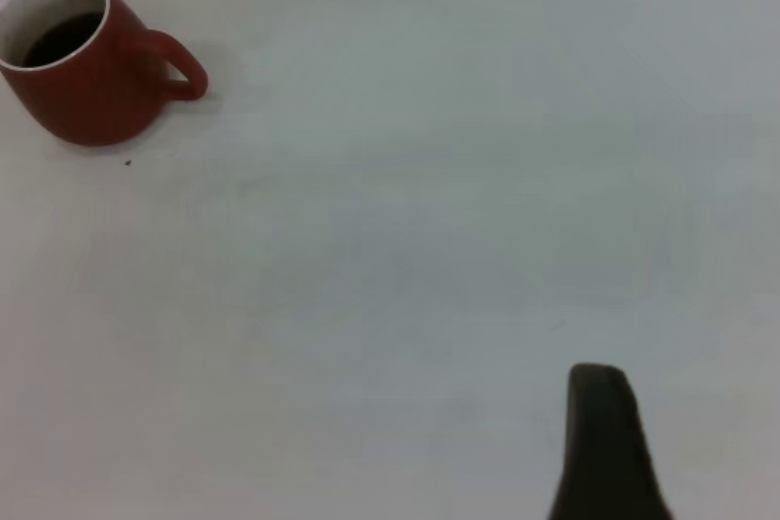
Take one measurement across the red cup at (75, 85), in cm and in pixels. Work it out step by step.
Physical size ≈ 9.5 cm
Edge pixels: (44, 125), (133, 13)
Size in pixels = √((133 − 44)² + (125 − 13)²) = 143 px
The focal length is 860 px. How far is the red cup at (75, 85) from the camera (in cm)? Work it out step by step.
Depth = focal length × physical size ÷ size in pixels = 860 × 9.5 ÷ 143 = 57.1 cm
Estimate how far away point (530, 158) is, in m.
0.559
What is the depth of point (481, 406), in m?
0.484
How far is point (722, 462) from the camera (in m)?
0.456
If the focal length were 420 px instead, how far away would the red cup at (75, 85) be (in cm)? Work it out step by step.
Depth = focal length × physical size ÷ size in pixels = 420 × 9.5 ÷ 143 = 27.9 cm
